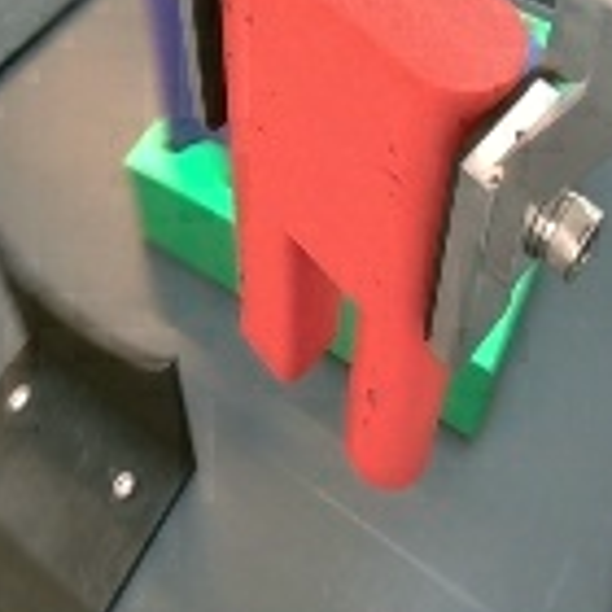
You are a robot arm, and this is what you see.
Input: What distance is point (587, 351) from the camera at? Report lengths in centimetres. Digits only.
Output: 40.1
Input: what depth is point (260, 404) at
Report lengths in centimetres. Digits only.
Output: 38.4
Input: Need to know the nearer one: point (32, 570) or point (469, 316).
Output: point (469, 316)
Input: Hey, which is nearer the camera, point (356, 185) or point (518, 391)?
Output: point (356, 185)
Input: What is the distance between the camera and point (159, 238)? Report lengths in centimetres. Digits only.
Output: 43.4
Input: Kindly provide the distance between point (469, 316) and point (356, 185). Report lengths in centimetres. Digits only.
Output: 2.8
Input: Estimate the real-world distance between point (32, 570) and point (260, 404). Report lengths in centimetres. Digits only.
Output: 13.3
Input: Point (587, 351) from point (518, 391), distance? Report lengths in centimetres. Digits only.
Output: 5.0
